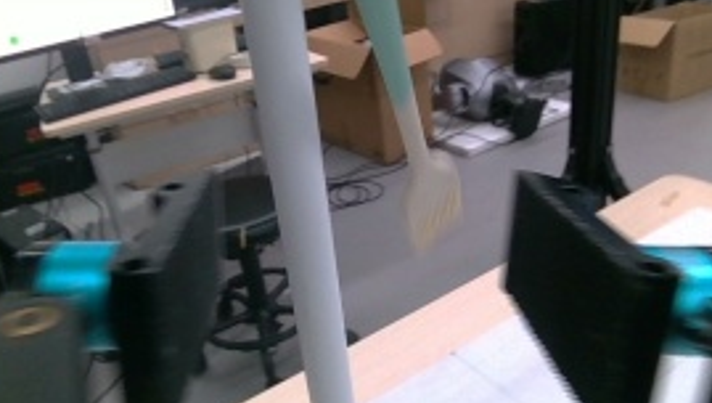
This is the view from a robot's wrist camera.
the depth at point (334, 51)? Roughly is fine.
It's 246 cm away.
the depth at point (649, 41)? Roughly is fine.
It's 283 cm away.
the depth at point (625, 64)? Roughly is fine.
It's 301 cm away.
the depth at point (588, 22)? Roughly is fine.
It's 144 cm away.
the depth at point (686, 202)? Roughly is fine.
It's 77 cm away.
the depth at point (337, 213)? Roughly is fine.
It's 221 cm away.
